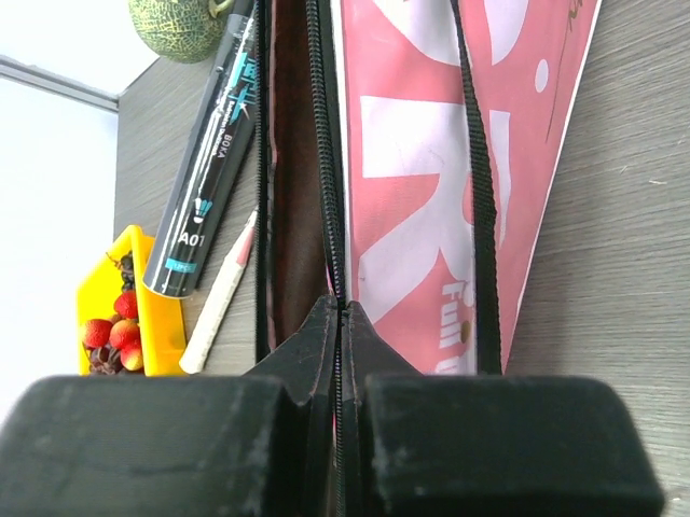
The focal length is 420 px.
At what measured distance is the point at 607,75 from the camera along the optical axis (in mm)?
262

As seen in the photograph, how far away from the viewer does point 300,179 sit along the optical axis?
161mm

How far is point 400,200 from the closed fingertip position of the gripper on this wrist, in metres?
0.05

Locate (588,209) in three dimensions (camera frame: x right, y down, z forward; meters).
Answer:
(0.152, -0.031, 0.263)

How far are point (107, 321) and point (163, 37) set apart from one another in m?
0.37

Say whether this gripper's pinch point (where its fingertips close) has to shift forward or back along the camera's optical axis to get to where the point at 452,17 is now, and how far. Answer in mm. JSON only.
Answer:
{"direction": "forward", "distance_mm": 20}

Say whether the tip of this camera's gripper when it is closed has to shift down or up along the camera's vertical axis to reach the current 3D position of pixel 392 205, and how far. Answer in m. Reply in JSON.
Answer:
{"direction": "up", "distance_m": 0.037}

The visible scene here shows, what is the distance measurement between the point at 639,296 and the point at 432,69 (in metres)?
0.18

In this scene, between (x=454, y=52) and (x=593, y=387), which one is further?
(x=454, y=52)

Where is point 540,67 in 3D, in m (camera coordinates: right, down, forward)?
(0.102, -0.100, 0.219)

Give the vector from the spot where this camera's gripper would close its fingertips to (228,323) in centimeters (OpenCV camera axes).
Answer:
(-14.1, 6.2, 36.3)

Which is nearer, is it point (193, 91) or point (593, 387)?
point (593, 387)

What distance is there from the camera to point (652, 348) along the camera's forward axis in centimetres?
23.6

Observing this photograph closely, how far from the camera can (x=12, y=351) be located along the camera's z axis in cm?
71.0

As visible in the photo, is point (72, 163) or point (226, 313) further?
point (72, 163)

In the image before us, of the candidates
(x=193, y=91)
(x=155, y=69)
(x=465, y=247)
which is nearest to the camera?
(x=465, y=247)

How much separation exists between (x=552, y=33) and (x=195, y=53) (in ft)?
1.49

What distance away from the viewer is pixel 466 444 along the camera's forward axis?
31 millimetres

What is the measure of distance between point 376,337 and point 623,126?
24.1cm

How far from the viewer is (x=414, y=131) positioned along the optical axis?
158 mm

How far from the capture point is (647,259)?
241 millimetres

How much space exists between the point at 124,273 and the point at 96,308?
177mm

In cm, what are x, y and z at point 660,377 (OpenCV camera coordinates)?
(17.5, 6.7, 23.2)

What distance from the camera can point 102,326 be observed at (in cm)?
55.9

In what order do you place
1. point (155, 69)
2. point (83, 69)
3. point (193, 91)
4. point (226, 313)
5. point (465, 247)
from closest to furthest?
point (465, 247) → point (226, 313) → point (193, 91) → point (155, 69) → point (83, 69)

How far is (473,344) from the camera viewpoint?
0.20m
